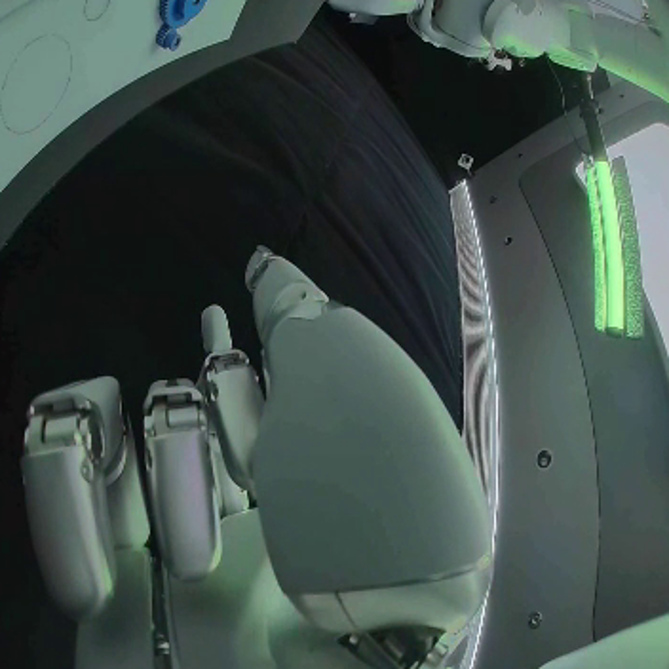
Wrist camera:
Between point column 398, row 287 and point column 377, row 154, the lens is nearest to point column 398, row 287.
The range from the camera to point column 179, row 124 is 0.61 meters.
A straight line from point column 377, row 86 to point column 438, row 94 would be 0.76 meters long.
